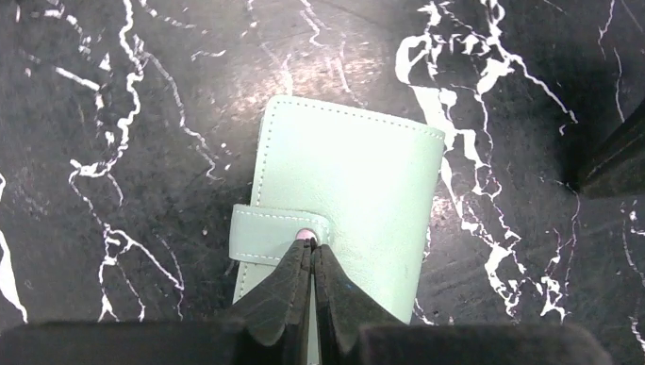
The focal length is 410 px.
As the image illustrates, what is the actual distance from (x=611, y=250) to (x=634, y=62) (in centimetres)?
9.0

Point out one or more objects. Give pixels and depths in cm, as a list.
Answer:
- worktop (67, 115): 16.3 cm

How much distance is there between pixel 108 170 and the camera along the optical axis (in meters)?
0.166

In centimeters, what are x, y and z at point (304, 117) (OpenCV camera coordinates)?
(-0.7, -2.4, 15.4)

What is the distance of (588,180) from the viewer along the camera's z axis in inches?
7.03

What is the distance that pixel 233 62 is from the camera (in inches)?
6.69

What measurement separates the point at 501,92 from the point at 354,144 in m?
0.083

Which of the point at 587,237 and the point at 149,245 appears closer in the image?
the point at 149,245

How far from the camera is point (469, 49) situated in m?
0.183

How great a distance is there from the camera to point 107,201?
167 mm

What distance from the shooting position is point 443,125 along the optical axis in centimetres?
18.3

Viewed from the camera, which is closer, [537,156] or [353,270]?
[353,270]

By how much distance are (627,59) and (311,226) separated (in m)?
0.170

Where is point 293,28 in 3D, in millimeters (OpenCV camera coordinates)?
(-12, -64, 172)

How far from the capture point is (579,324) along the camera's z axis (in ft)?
0.653

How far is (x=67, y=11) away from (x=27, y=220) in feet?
0.278

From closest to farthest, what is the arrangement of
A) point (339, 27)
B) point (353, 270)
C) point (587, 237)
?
point (353, 270) → point (339, 27) → point (587, 237)

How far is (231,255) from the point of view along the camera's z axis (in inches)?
6.01
